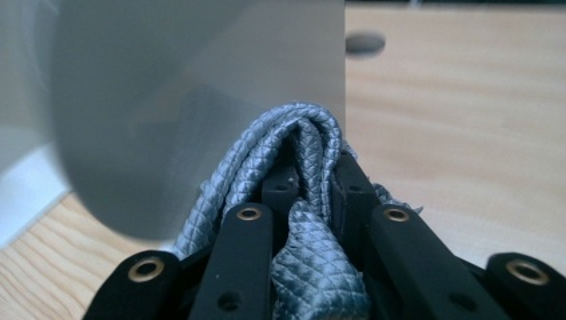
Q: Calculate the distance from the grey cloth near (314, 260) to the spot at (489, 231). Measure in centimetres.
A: 15.0
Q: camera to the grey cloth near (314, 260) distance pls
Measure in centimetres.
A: 6.9
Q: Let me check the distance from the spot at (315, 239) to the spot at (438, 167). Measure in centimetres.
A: 16.0
